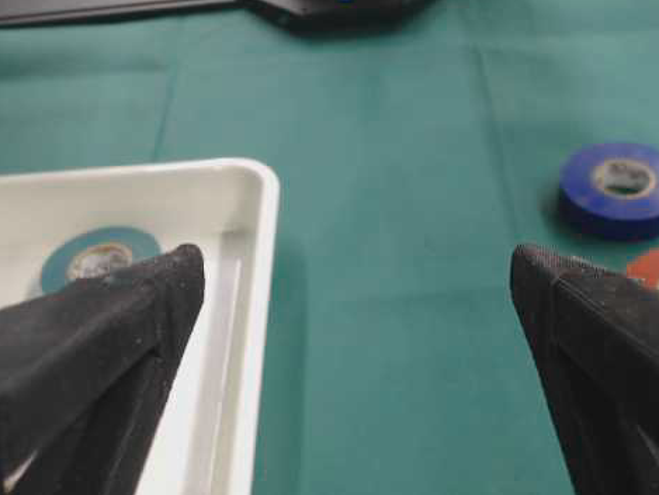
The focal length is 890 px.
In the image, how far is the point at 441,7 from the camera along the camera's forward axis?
75.9 cm

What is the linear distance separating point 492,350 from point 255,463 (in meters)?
0.14

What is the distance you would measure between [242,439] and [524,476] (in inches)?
5.31

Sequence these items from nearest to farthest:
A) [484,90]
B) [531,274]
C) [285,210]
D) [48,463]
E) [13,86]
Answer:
[48,463]
[531,274]
[285,210]
[484,90]
[13,86]

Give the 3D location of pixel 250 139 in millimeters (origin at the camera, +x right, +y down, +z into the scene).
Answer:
(-57, -78, 650)

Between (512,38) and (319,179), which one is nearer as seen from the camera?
(319,179)

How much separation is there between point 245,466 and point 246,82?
0.38 meters

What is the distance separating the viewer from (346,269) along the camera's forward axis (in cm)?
54.1

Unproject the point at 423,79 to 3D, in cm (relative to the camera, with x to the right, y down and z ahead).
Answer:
(7.2, -12.9, 68.4)

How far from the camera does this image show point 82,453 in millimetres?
131

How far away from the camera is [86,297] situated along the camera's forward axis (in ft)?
0.41

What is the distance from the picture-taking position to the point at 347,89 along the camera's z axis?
2.246 feet

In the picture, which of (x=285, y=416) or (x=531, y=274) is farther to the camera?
(x=285, y=416)

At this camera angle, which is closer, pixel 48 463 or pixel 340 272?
pixel 48 463

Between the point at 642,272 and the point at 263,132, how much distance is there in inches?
11.52

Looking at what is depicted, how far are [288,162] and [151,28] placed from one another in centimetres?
25.0

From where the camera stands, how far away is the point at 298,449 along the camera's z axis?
0.45m

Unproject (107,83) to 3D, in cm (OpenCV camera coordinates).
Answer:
(-18.1, -13.4, 72.9)

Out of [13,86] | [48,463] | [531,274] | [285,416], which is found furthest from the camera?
[13,86]

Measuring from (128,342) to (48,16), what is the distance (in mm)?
758

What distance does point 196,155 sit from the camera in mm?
643

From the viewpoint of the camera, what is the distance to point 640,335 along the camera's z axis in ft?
0.36

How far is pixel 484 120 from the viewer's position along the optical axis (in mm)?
638
